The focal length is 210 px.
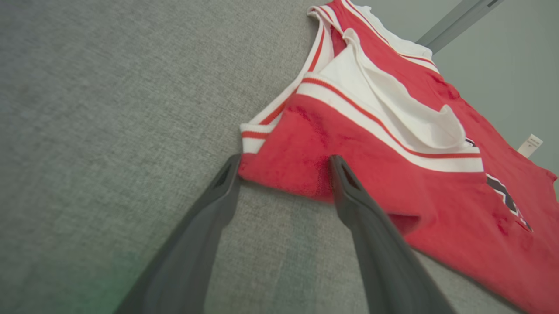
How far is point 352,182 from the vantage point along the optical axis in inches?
3.48

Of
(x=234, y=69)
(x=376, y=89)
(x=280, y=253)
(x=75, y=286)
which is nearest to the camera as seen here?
(x=75, y=286)

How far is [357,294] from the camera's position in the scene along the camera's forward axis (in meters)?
0.099

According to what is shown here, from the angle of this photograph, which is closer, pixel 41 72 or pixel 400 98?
pixel 41 72

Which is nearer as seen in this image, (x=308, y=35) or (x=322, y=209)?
(x=322, y=209)

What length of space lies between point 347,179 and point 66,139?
10.7 cm

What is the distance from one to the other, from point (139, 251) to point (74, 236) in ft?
0.065

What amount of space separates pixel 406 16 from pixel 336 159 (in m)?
0.606

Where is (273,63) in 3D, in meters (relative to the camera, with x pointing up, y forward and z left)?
(0.056, 0.135, 0.004)

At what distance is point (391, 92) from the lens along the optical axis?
16.8cm

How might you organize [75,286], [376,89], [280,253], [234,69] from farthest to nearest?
[376,89] → [234,69] → [280,253] → [75,286]

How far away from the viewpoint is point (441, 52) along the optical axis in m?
0.547

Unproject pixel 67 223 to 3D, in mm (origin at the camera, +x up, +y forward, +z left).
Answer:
(-23, 65, 68)

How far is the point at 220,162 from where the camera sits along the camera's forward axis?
94 mm

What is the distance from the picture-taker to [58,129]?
0.238 feet

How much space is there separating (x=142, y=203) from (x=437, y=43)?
0.717m

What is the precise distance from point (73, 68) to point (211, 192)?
7.6 cm

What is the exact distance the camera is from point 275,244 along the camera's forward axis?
0.299ft

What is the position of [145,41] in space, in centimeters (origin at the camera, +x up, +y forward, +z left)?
(5.3, 10.2, 6.5)

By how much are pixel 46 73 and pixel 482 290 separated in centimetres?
27.5

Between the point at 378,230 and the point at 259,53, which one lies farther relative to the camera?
the point at 259,53

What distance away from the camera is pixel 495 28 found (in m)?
0.463

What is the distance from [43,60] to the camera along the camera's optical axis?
78 millimetres
